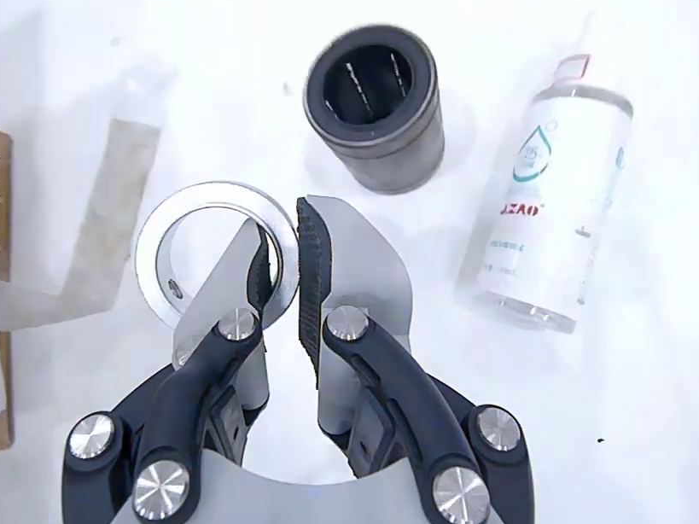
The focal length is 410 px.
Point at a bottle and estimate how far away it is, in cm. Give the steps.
Pixel: (548, 227)
Endpoints: (513, 161), (612, 191)
Span in the image = √((612 - 513)² + (191 - 161)²) = 103 px
Physical span ≈ 3.8 cm
Distance = focal length × physical span / span in the image = 410 × 3.8 / 103 = 15.1 cm
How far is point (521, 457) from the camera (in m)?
0.064
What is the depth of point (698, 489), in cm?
14.6
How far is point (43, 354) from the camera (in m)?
0.270
